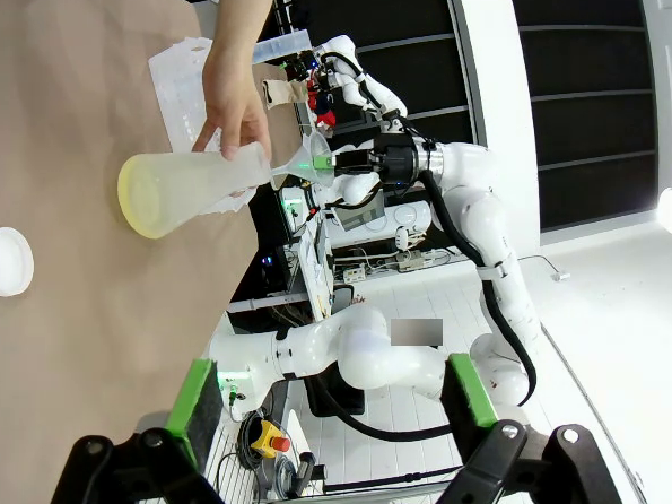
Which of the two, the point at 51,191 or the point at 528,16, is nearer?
the point at 51,191

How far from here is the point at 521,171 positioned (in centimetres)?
434.5

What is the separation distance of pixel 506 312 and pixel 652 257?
15.909 feet

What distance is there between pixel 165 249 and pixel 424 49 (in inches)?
170.99

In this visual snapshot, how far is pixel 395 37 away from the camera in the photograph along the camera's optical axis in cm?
401.2

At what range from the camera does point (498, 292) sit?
2.327ft

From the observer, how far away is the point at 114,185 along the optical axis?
425 millimetres

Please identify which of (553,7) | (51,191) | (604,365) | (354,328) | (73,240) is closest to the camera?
(51,191)

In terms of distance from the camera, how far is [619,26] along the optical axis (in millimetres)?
3701

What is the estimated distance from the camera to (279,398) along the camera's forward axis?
1.138 meters

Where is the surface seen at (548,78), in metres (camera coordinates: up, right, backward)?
(1.999, 2.450, -3.984)

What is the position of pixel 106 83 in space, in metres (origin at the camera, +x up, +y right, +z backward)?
(0.210, -0.285, -0.423)

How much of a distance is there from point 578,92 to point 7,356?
5345 millimetres

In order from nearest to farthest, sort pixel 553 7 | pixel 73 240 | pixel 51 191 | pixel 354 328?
pixel 51 191 < pixel 73 240 < pixel 354 328 < pixel 553 7

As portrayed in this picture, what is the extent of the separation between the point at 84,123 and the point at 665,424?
3591 millimetres

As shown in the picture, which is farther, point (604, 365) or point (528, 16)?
point (528, 16)

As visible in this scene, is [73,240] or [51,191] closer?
[51,191]

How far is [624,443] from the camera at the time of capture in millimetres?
2180

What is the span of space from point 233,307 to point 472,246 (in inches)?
67.06

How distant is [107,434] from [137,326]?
0.443ft

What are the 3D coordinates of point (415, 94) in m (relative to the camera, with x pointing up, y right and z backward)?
(1.760, 0.884, -4.287)

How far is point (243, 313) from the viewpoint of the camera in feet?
8.371

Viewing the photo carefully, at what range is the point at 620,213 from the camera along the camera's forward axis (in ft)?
15.503
